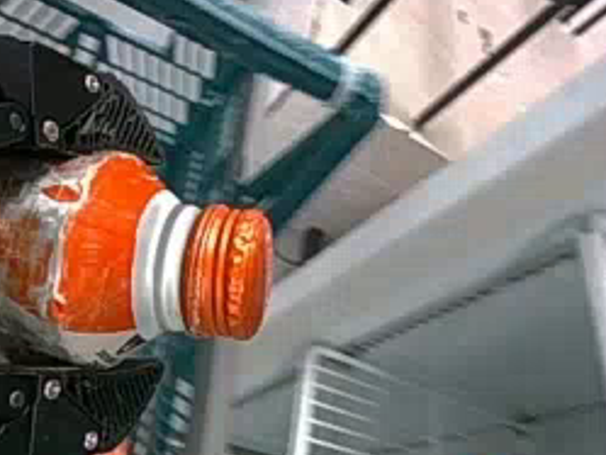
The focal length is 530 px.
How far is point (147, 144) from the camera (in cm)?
16.9
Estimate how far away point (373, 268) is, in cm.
43.0
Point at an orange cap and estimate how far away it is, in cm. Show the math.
Position in the image: (225, 268)
Edges: (220, 334), (233, 211)
Size in the image = √((233 - 220)² + (334 - 211)²) = 124 px
Physical size ≈ 3.4 cm
Depth = focal length · physical size / size in the image = 530 · 3.4 / 124 = 14.5 cm
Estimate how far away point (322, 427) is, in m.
0.527
